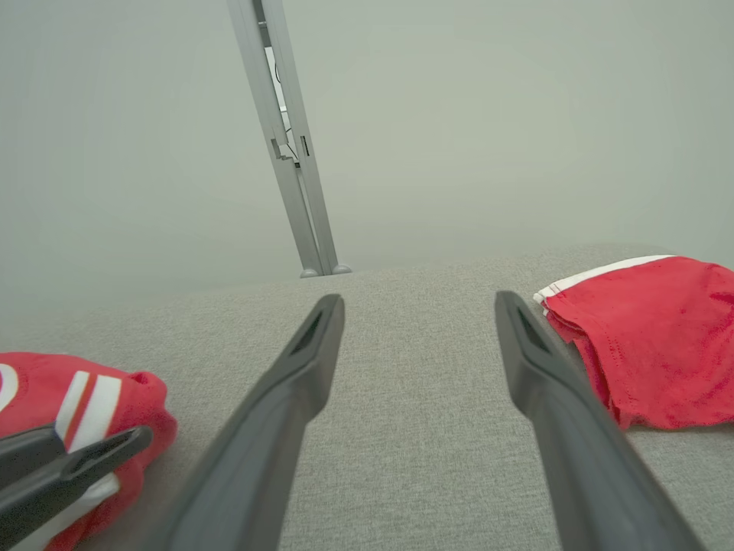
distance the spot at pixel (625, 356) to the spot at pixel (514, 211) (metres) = 0.529
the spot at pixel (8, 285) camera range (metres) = 0.878
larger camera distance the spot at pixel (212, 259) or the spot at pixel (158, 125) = spot at pixel (212, 259)
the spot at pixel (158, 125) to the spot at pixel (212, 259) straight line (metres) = 0.263
